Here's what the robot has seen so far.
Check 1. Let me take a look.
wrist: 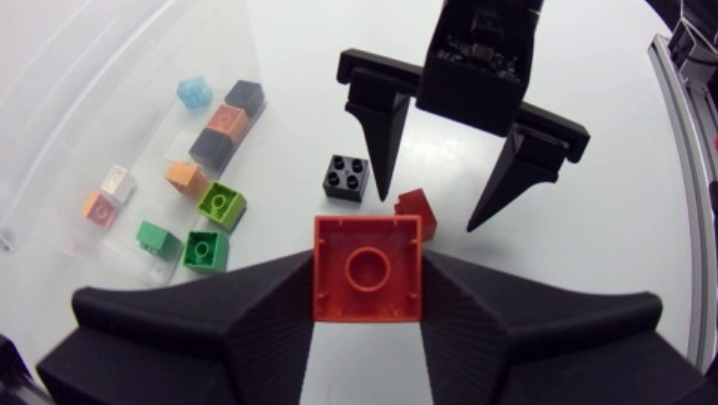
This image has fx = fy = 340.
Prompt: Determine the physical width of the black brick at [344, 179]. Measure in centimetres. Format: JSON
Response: {"answer_cm": 3.1}

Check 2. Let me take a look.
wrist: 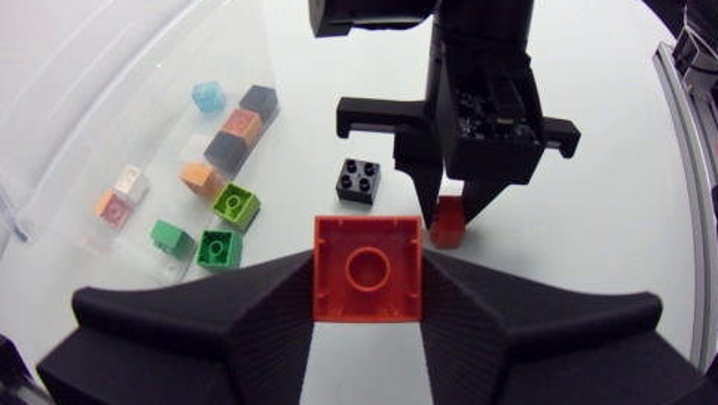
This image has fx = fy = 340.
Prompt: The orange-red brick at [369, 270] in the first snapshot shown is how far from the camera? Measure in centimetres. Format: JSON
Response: {"answer_cm": 9.9}

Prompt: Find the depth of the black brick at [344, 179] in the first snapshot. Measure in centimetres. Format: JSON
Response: {"answer_cm": 27.6}

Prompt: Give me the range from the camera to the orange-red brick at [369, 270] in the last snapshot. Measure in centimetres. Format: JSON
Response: {"answer_cm": 9.7}

